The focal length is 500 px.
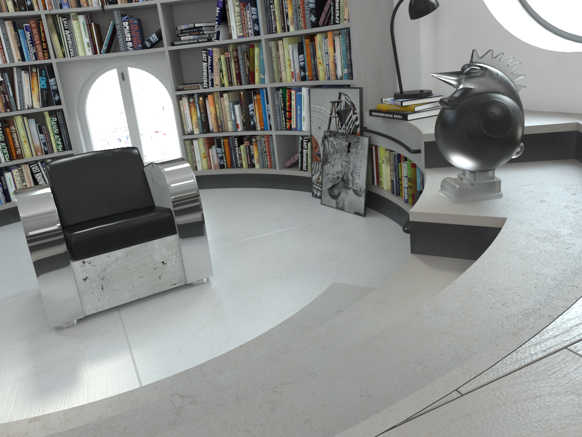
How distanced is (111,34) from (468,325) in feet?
13.5

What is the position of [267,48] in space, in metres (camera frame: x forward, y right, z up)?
(4.07, -0.19, 1.25)

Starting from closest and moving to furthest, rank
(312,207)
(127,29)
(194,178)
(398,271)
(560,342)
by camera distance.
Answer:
(560,342), (398,271), (194,178), (312,207), (127,29)

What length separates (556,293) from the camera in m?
1.22

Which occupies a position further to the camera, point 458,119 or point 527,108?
point 527,108

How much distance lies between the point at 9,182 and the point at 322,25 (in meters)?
2.86

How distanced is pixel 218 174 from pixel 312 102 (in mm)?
1228

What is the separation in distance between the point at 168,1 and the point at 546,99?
3.05 m

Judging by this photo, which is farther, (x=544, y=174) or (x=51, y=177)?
(x=51, y=177)

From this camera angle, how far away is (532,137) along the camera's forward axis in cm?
238

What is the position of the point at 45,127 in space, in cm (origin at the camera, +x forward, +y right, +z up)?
(431, -210, 65)

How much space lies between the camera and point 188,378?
1629mm

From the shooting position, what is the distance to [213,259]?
3029 mm

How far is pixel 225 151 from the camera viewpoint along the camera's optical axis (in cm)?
457

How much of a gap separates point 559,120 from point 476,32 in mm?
892

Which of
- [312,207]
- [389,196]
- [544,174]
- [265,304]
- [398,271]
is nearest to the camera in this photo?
[398,271]

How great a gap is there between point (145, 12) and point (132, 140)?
1.21m

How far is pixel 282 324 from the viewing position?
1892 mm

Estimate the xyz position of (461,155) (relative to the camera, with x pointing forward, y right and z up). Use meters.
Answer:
(1.87, 0.63, 0.18)

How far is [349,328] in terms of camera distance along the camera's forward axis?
1495mm

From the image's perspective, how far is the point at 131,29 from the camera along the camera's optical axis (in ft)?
14.1

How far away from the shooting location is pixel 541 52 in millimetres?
2652

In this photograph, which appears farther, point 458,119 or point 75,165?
point 75,165
